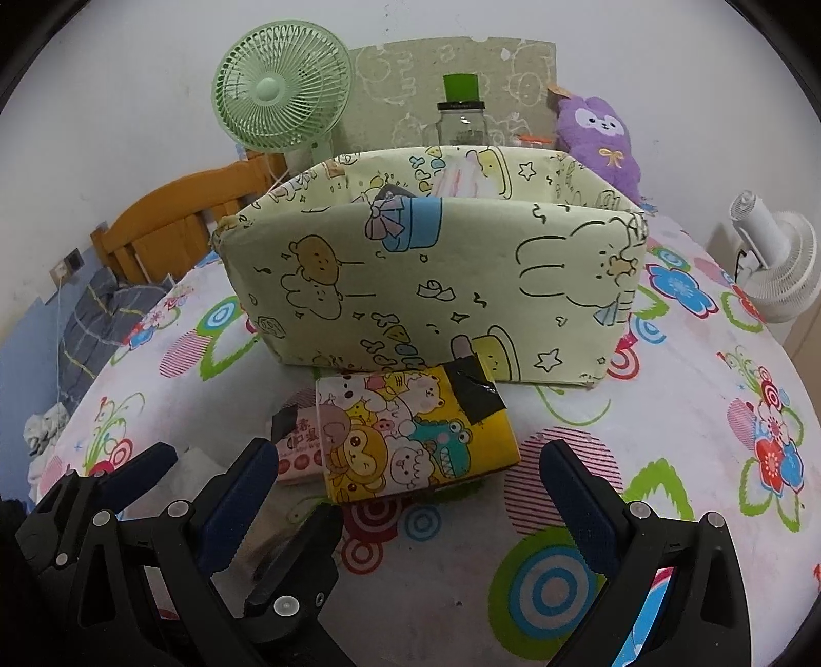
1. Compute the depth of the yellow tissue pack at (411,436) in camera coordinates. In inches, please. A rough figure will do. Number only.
4
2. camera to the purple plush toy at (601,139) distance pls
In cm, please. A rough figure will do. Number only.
34
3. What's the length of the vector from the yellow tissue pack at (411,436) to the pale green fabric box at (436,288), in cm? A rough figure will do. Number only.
6
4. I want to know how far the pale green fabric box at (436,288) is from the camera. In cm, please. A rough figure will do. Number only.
12
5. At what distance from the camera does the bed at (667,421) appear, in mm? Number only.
127
